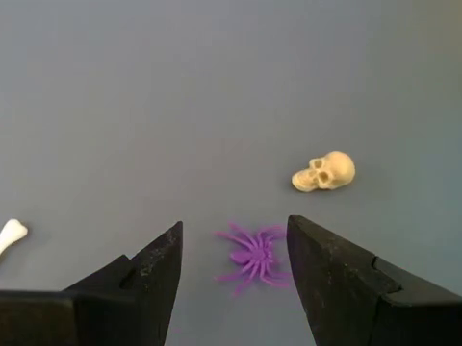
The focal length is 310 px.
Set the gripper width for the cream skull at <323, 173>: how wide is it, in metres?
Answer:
0.014 metres
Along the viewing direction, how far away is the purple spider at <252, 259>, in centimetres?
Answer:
11.8 centimetres
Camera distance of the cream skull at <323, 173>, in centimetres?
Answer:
12.5 centimetres
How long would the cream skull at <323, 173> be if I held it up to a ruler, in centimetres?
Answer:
2.5 centimetres
